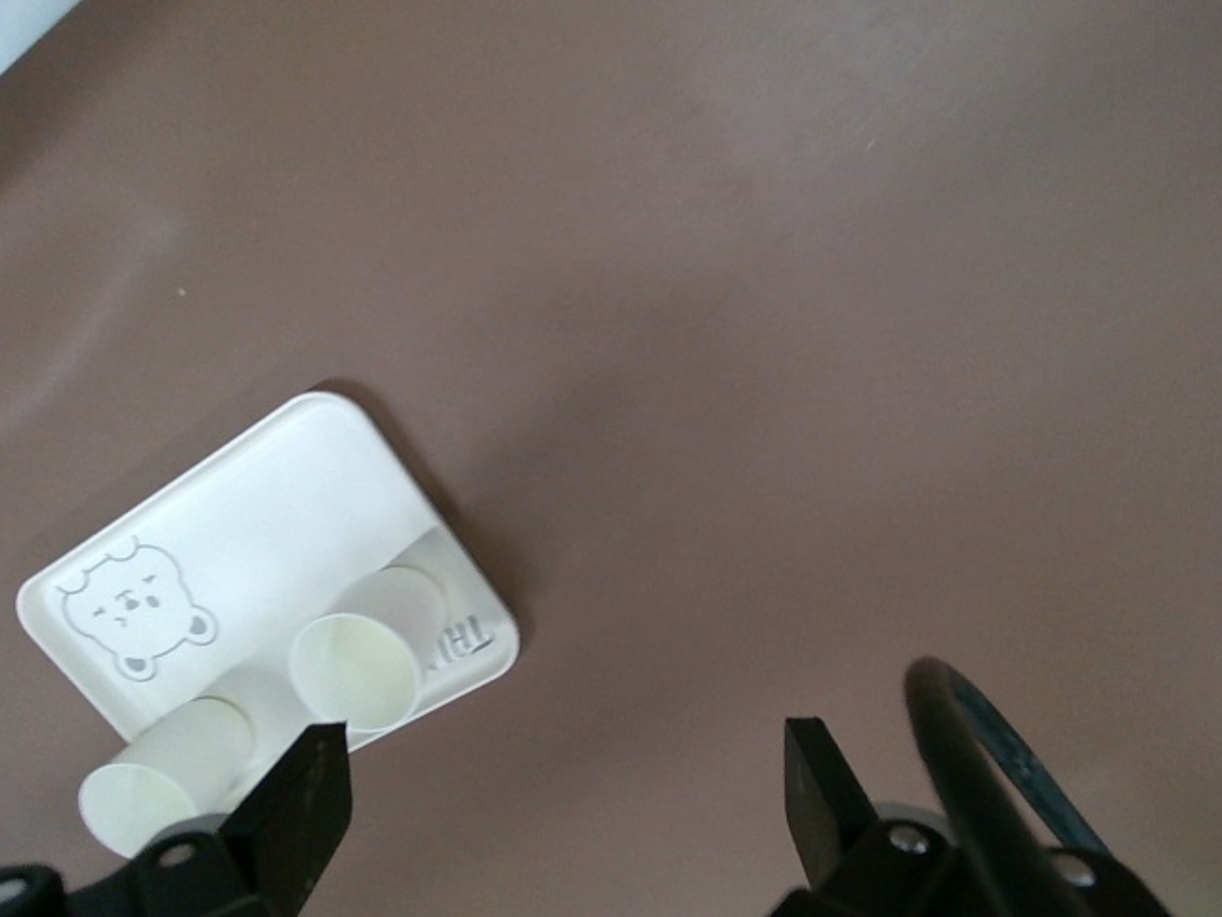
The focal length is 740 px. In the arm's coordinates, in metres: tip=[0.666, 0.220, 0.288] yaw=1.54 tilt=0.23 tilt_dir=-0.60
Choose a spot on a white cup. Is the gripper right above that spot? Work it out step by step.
White cup: at (176, 772)
Where the gripper would land: (651, 415)
Offset right in the picture ≈ -0.284 m
Offset up in the picture ≈ -0.210 m
Picture right, in the arm's axes = (cos(yaw), sin(yaw)) = (cos(1.54), sin(1.54)) = (0.031, 1.000)
Picture up, in the arm's axes = (-sin(yaw), cos(yaw)) = (-1.000, 0.031)
Move = offset right * picture right + offset up * picture up = -0.284 * (0.031, 1.000) + (-0.210) * (-1.000, 0.031) = (0.201, -0.291) m
New position = tip + move = (0.666, 0.220) + (0.201, -0.291) = (0.867, -0.071) m
Distance to move = sqrt(0.201^2 + (-0.291)^2) = 0.354 m
Lined up (within 0.02 m)? 0.354 >= 0.02, so no
